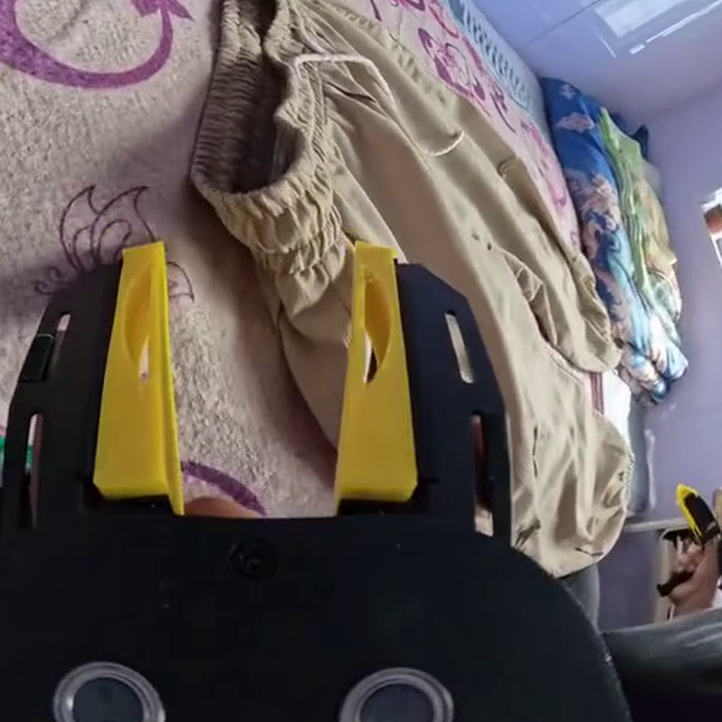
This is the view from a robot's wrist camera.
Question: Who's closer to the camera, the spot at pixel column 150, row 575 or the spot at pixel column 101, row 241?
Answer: spot at pixel column 150, row 575

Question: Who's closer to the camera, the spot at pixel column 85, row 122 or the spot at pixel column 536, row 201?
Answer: spot at pixel column 85, row 122

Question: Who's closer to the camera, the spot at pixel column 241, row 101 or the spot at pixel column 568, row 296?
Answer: spot at pixel column 241, row 101

